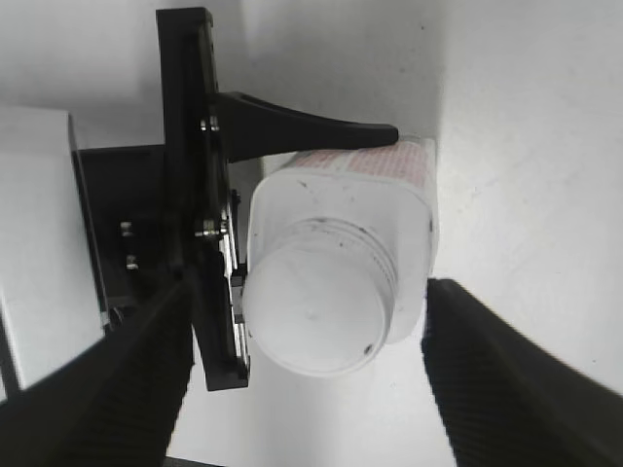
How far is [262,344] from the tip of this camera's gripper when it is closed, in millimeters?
15

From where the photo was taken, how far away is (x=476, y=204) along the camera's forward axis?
22.4 cm

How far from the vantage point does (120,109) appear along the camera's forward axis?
24.7 centimetres

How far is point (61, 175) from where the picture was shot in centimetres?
10.4

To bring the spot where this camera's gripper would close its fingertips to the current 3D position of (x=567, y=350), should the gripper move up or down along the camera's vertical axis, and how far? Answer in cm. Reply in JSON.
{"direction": "down", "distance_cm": 4.3}

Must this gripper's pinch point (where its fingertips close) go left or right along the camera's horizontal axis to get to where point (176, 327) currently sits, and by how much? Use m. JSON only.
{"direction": "left", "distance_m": 0.029}

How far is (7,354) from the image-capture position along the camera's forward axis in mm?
109

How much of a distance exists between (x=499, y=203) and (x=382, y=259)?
12.1 centimetres

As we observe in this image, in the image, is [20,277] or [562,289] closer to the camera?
[20,277]

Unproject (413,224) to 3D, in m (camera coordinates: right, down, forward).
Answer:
(0.028, 0.002, 0.135)

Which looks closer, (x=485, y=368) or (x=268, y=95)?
(x=485, y=368)

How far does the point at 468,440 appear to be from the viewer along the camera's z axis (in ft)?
0.311

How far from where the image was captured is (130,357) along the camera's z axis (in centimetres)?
8.4

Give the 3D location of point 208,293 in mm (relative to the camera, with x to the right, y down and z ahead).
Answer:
(-42, 31, 190)

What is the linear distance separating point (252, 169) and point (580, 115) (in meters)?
0.150

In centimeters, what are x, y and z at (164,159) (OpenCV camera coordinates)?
(-5.3, -2.0, 17.1)

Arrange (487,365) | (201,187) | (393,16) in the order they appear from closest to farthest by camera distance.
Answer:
(487,365)
(201,187)
(393,16)

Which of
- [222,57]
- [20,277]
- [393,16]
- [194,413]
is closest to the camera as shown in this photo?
[20,277]

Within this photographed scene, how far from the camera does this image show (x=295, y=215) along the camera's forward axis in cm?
13.6

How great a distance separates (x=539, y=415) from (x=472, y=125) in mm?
164

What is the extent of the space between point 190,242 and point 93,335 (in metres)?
0.056

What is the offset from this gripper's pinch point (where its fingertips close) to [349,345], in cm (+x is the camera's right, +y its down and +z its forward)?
(1.0, 0.8, 0.1)

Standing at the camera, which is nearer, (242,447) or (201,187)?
(201,187)

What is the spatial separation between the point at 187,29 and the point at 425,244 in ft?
0.375

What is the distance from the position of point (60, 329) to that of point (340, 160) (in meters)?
0.091

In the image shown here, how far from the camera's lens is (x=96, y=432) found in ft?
0.229

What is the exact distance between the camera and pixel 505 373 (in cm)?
7.9
